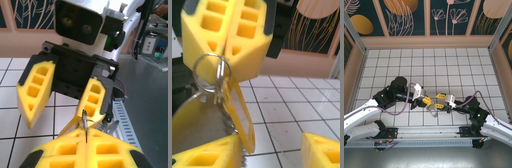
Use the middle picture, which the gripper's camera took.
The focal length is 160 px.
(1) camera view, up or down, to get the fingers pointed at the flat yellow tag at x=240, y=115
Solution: up
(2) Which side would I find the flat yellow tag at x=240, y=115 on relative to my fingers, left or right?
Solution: left
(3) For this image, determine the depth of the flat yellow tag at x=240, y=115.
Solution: 84 millimeters
